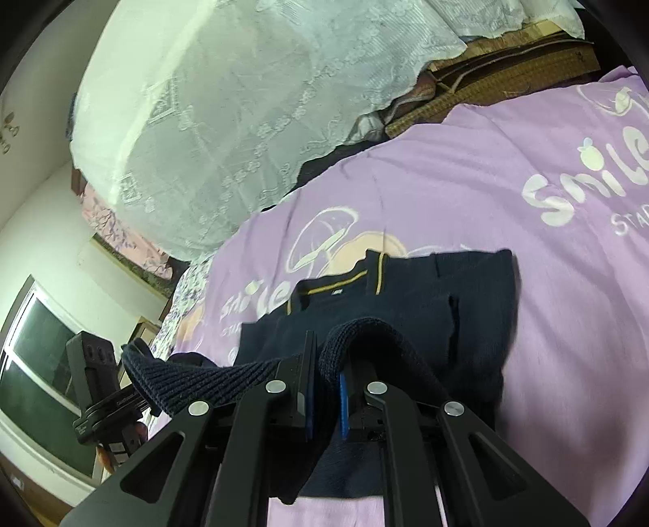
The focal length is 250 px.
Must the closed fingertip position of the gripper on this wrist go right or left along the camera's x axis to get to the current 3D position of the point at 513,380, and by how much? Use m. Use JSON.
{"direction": "right", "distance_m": 0.123}

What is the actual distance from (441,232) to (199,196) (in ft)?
2.764

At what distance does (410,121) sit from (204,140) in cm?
60.3

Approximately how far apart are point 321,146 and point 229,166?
0.308m

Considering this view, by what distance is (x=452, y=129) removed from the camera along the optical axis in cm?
28.3

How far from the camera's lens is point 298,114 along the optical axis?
0.554 meters

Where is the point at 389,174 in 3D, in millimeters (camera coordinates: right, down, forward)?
(98, -160, 360)

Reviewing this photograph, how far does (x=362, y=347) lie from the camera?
0.330 ft

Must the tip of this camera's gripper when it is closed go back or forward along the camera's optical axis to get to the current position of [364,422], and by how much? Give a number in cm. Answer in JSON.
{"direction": "back", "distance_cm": 6.5}

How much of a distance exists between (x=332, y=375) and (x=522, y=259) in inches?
7.30

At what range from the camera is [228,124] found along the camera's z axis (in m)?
0.592

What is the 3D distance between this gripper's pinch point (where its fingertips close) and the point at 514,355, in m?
0.129

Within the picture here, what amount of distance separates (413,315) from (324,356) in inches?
5.28

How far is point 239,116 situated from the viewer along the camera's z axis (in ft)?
1.873

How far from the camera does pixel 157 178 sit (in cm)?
73.4

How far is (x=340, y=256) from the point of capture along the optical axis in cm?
36.3

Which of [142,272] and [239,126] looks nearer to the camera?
[239,126]

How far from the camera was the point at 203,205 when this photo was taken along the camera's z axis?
0.824 metres

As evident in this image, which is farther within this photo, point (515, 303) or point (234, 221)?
point (234, 221)

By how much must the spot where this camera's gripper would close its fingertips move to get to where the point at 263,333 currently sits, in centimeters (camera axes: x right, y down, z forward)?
(-9.6, 4.9, 22.8)

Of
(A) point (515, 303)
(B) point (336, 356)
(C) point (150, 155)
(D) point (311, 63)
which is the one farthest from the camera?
(C) point (150, 155)

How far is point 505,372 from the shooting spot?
0.420 ft

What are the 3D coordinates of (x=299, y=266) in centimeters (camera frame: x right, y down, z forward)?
(-4.8, -1.6, 43.3)

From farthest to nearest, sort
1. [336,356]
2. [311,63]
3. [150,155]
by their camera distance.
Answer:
[150,155] → [311,63] → [336,356]

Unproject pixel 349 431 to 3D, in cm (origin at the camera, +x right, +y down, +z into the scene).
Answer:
(0.7, 4.6, 6.3)

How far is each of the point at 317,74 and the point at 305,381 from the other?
2.090ft

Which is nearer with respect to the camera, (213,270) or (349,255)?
(349,255)
